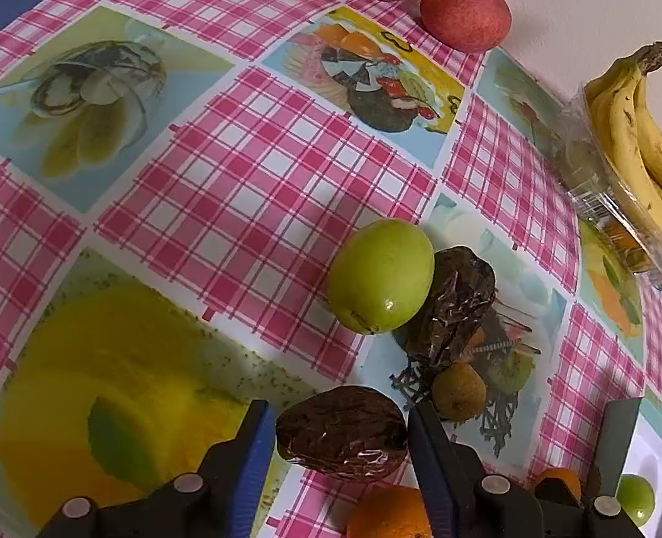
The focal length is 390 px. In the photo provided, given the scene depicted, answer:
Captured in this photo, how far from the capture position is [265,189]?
16.8 cm

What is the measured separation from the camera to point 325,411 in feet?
0.379

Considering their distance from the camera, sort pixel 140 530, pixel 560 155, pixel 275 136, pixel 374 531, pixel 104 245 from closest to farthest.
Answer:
pixel 140 530, pixel 374 531, pixel 104 245, pixel 275 136, pixel 560 155

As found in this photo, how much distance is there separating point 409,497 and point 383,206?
0.431ft

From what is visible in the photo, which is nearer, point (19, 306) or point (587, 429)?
point (19, 306)

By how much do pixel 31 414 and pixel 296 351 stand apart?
108 mm

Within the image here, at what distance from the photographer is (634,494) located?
15.8cm

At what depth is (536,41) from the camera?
309mm

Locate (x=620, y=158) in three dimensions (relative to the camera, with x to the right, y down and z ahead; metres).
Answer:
(0.206, -0.086, 0.213)

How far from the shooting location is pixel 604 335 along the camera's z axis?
0.224 meters

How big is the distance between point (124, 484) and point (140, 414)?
0.089 ft

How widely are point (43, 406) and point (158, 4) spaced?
0.752 feet

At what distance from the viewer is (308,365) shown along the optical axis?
148mm

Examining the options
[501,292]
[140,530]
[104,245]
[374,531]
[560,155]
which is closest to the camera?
[140,530]

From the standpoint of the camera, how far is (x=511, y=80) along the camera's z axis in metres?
0.309

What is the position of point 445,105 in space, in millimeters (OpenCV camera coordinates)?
(76, -112, 237)

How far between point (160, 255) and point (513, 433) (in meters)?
0.190

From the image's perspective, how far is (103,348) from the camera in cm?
12.1

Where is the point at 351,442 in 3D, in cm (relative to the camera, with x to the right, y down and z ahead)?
(0.6, 5.3, 11.0)

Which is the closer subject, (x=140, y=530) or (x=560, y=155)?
(x=140, y=530)

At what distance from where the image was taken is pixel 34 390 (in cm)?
10.5

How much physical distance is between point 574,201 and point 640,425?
0.188 m

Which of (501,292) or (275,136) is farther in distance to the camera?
(501,292)
